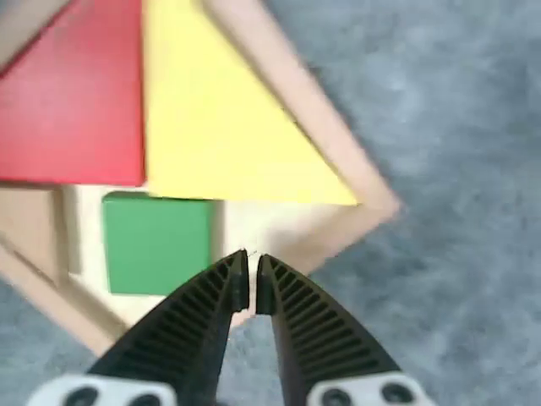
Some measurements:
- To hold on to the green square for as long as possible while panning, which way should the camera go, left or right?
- Left.
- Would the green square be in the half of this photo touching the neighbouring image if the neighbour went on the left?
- Yes.
